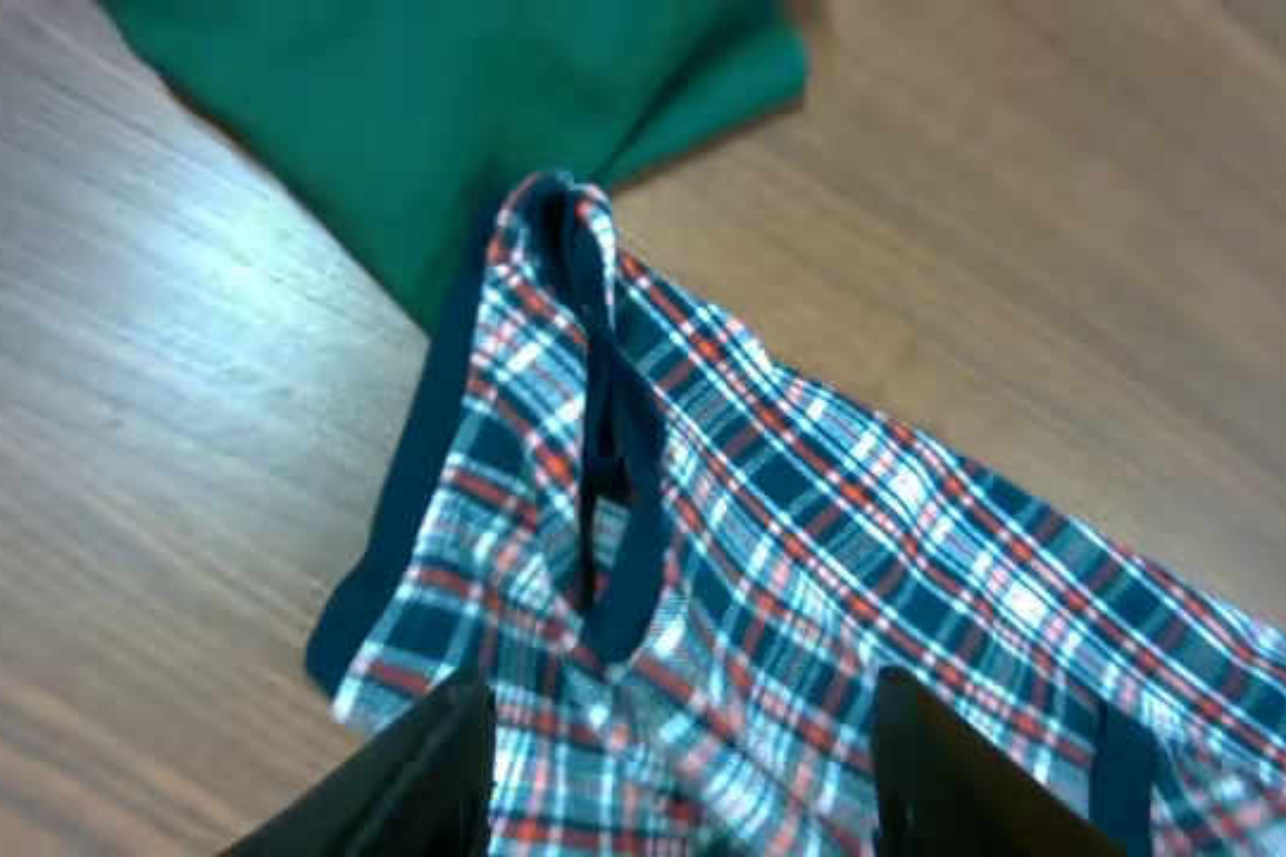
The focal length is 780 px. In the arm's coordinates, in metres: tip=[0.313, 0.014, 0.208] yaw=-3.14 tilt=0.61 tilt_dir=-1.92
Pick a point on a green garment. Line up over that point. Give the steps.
Green garment: at (398, 103)
Spot straight below the gripper: (559, 580)
Error right in the picture ~ -0.063 m
Error up in the picture ~ 0.167 m
Picture right, in the arm's axes = (cos(yaw), sin(yaw)) = (cos(-3.14), sin(-3.14)) = (-1.000, -0.002)
Picture up, in the arm's axes = (-sin(yaw), cos(yaw)) = (0.002, -1.000)
Move = error right * picture right + error up * picture up = -0.063 * (-1.000, -0.002) + 0.167 * (0.002, -1.000) = (0.063, -0.167) m
Target = tip + move = (0.313, 0.014) + (0.063, -0.167) = (0.376, -0.153) m
Length of the move = sqrt(0.063**2 + (-0.167)**2) = 0.178 m
Lined up already (within 0.02 m)? 0.178 >= 0.02, so no
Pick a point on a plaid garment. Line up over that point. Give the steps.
Plaid garment: at (808, 548)
Spot straight below the gripper: (559, 580)
Error right in the picture ~ 0.111 m
Error up in the picture ~ 0.010 m
Picture right, in the arm's axes = (cos(yaw), sin(yaw)) = (cos(-3.14), sin(-3.14)) = (-1.000, -0.002)
Picture up, in the arm's axes = (-sin(yaw), cos(yaw)) = (0.002, -1.000)
Move = error right * picture right + error up * picture up = 0.111 * (-1.000, -0.002) + 0.010 * (0.002, -1.000) = (-0.111, -0.010) m
Target = tip + move = (0.313, 0.014) + (-0.111, -0.010) = (0.202, 0.004) m
Length of the move = sqrt((-0.111)**2 + (-0.010)**2) = 0.111 m
Lined up already (within 0.02 m)? 0.111 >= 0.02, so no
